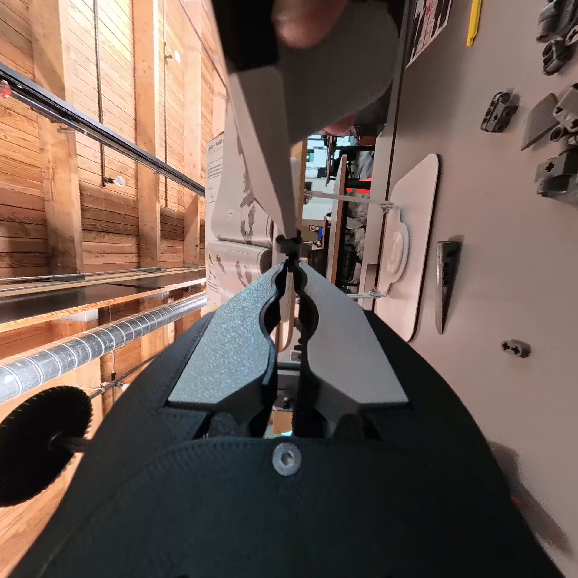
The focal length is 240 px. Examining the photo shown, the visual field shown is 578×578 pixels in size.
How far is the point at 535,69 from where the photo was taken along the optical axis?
0.15 meters

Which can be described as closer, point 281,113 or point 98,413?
point 281,113

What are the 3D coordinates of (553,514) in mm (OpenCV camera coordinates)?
(129, 110, 119)

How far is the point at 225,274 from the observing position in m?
0.43

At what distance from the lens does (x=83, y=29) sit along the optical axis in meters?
2.53

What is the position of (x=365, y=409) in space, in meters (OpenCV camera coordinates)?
(0.019, 0.031, 0.062)

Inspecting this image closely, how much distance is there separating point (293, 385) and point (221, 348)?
0.78m

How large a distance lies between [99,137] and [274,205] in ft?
10.34

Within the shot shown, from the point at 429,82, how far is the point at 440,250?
251mm

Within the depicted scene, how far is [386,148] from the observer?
0.49 m

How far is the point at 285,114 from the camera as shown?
0.256 ft

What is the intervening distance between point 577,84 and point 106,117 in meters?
4.07

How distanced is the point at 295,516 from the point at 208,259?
1.502 ft

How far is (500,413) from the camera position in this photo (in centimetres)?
15.6

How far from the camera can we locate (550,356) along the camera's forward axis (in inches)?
5.01

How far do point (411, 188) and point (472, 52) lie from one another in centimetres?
13.5

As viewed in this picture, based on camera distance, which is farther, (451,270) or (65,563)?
(451,270)

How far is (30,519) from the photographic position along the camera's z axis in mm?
2427

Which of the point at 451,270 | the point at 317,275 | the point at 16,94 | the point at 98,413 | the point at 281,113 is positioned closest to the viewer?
the point at 281,113

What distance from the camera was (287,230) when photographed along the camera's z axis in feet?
0.38

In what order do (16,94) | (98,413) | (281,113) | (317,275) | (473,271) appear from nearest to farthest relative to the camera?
(281,113), (317,275), (473,271), (16,94), (98,413)

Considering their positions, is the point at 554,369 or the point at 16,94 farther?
the point at 16,94

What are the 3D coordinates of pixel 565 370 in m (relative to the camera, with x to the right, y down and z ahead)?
(0.135, 0.040, 0.119)
